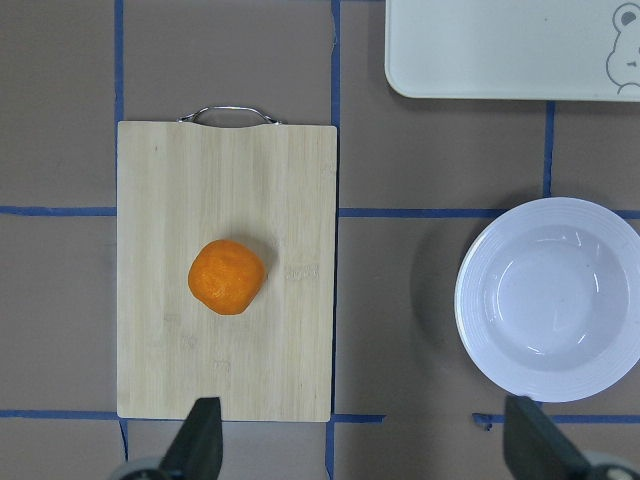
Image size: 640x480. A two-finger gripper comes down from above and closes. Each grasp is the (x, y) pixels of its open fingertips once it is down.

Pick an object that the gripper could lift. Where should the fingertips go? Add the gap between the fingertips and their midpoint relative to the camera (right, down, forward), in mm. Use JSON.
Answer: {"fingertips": [[202, 240], [254, 311]], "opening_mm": 90, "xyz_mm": [-96, 35, 475]}

